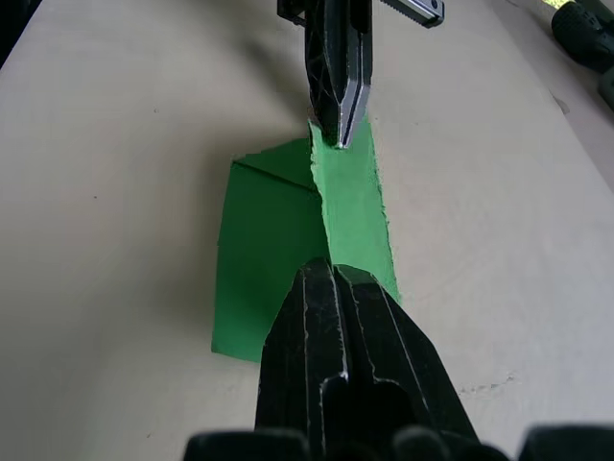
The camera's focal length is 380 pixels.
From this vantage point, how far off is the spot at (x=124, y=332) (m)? 0.104 m.
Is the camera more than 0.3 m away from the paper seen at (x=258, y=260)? No.
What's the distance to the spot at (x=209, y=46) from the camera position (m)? 0.193 m.
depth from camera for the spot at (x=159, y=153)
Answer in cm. 14.3 cm.
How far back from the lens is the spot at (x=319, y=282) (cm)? 7.8 cm.
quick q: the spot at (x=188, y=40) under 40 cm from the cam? Yes.
